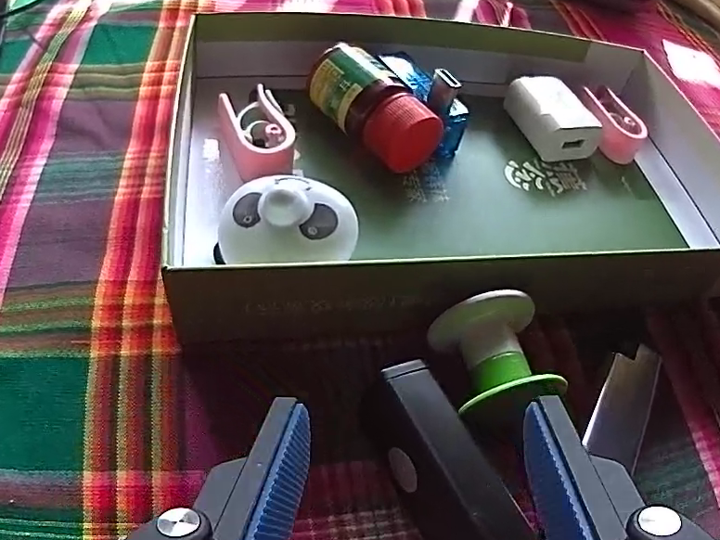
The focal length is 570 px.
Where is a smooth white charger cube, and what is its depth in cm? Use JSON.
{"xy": [553, 115], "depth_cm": 24.4}
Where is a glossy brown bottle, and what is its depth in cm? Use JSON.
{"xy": [377, 96], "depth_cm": 21.1}
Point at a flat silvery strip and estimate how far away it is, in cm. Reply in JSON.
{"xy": [623, 403], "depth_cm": 17.1}
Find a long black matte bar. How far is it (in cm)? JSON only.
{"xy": [450, 498], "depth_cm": 12.6}
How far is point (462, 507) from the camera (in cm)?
12.4
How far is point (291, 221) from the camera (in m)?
0.17
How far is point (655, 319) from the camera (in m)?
0.21
